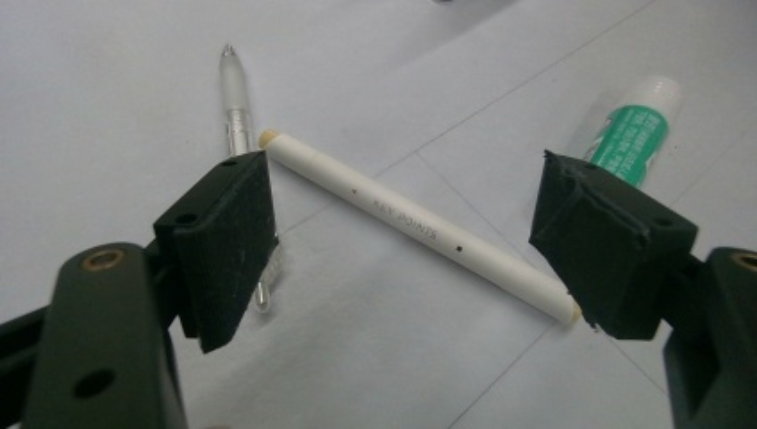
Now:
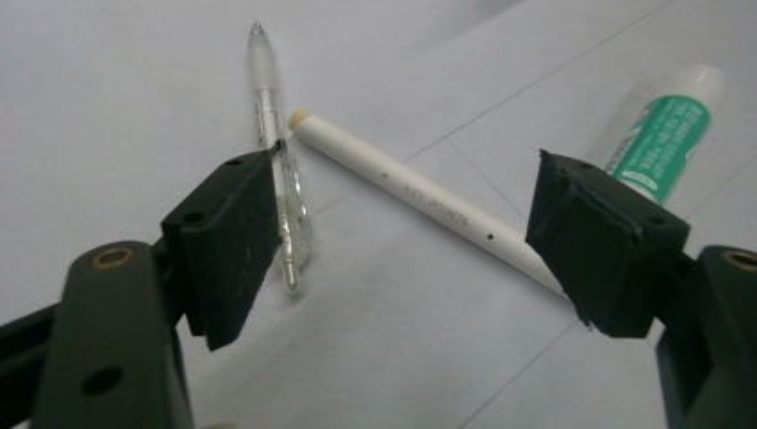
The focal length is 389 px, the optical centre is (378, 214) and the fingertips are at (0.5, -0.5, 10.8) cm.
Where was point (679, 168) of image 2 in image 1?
[640, 176]
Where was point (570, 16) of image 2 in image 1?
[535, 32]
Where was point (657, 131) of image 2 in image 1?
[618, 140]
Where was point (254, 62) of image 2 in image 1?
[225, 83]
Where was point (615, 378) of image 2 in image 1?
[586, 385]
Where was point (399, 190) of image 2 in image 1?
[368, 205]
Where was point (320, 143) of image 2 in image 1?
[290, 161]
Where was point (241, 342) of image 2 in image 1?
[222, 356]
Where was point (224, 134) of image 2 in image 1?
[195, 155]
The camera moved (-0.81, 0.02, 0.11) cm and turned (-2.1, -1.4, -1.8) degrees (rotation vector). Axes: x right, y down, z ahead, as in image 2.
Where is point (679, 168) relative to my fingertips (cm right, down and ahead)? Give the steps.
Match in image 1: (640, 176)
Lens distortion: small
Corrected for the turn = (640, 176) rotated by (2.1, 1.4, 1.8) degrees = (656, 169)
Shift in x = 656 - 679 = -23 px
Pixels from centre = 656 - 378 = 278 px
Depth = (focal length * move right - pixels from centre * move ahead) / shift = (389 * (-0.81) - 278 * 0.11) / (-23) = (-315.09 - 30.58) / (-23) = -345.67 / (-23) = 15.0 cm
Right of the camera = (x - centre x) * depth / focal length = (679 - 378) * 15.0 / 389 = 11.6 cm
Down from the camera = (y - centre y) * depth / focal length = (168 - 214) * 15.0 / 389 = -1.8 cm
Offset = (right, down, depth) - fingertips = (11.6, -1.8, 15.0) - (0.5, -0.5, 10.8) = (11.1, -1.3, 4.2) cm
Between the fingers? no
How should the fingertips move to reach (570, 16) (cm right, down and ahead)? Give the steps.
Match in image 1: (535, 32)
Lens distortion: small
Corrected for the turn = (535, 32) rotated by (2.1, 1.4, 1.8) degrees = (555, 18)
Shift in x = 555 - 570 = -15 px
Pixels from centre = 555 - 378 = 177 px
Depth = (focal length * move right - pixels from centre * move ahead) / shift = (389 * (-0.81) - 177 * 0.11) / (-15) = (-315.09 - 19.47) / (-15) = -334.56 / (-15) = 22.3 cm
Right of the camera ≈ 11.1 cm
Down from the camera ≈ -11.5 cm
Offset = (right, down, depth) - fingertips = (11.1, -11.5, 22.3) - (0.5, -0.5, 10.8) = (10.6, -11.0, 11.5) cm
Between the fingers? no
